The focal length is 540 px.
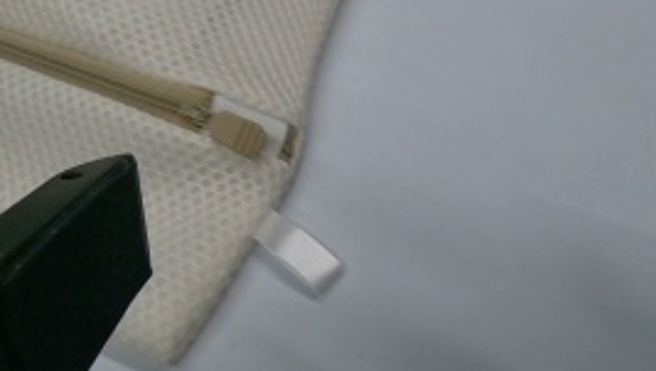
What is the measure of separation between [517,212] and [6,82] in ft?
0.568

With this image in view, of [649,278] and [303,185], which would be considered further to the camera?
[303,185]

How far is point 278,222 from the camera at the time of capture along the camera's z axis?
6.66 inches

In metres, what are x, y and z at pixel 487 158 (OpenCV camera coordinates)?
(0.052, -0.009, 0.171)

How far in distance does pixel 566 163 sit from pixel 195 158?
0.387ft

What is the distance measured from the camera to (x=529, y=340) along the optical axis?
14.1 cm

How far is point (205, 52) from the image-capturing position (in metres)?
0.185

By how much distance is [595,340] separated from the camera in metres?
0.138

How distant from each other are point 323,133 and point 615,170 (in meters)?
0.097

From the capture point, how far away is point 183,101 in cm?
17.5

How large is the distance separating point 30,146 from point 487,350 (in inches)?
6.10

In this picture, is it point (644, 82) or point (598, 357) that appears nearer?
point (598, 357)

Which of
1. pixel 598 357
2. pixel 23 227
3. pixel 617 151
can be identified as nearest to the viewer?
pixel 23 227

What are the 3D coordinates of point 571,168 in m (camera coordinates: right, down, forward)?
(0.077, -0.005, 0.164)

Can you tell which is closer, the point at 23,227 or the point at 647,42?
the point at 23,227

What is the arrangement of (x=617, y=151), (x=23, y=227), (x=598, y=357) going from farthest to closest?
(x=617, y=151) → (x=598, y=357) → (x=23, y=227)

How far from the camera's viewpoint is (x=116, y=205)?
0.276ft

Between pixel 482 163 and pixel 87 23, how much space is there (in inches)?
5.60

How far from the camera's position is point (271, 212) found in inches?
6.69

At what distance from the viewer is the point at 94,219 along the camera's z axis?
7.8 cm

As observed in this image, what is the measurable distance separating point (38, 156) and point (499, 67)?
6.33 inches

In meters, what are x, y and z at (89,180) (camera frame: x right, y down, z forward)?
(-0.035, -0.001, 0.082)

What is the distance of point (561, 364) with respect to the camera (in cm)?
13.7
